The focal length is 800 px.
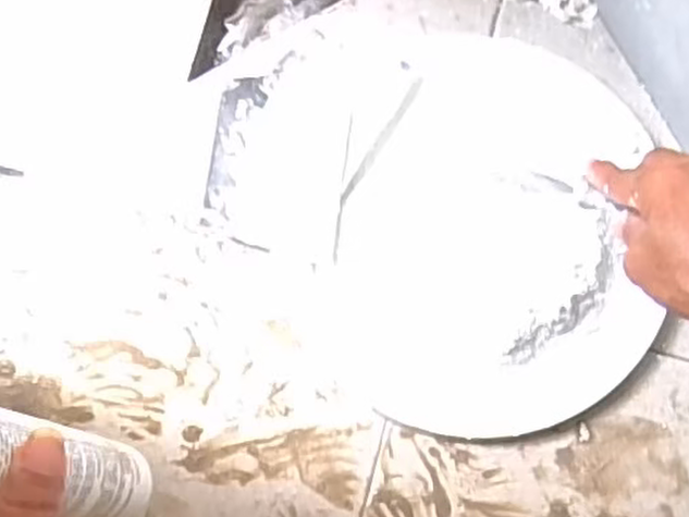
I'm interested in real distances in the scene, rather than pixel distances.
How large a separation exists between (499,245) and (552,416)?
13.3cm

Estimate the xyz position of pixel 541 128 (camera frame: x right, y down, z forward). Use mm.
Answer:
(149, -96, 605)

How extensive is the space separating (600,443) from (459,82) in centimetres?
29.6

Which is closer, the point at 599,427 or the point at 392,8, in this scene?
the point at 599,427

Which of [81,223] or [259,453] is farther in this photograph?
[81,223]

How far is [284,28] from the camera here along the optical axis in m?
0.668

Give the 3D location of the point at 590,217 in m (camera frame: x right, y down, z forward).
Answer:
(0.178, -0.029, 0.570)

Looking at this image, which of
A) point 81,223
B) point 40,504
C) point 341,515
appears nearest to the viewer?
point 40,504

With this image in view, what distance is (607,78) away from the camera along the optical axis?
25.78 inches

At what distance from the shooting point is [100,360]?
606mm

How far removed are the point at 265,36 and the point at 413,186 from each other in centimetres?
18.1

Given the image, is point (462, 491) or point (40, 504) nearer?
point (40, 504)

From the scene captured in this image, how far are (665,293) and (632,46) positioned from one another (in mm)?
291

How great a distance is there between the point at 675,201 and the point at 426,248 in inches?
8.27

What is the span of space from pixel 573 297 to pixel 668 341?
99 mm

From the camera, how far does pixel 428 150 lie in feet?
2.016

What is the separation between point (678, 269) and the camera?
415mm

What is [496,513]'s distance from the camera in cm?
57.2

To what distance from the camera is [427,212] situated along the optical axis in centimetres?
59.7

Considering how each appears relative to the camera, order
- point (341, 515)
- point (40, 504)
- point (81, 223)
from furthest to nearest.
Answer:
point (81, 223), point (341, 515), point (40, 504)

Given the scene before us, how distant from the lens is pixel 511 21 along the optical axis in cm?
66.3

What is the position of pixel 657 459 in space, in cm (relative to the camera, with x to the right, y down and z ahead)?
(24.0, 15.4, 58.1)

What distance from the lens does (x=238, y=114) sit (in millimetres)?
623
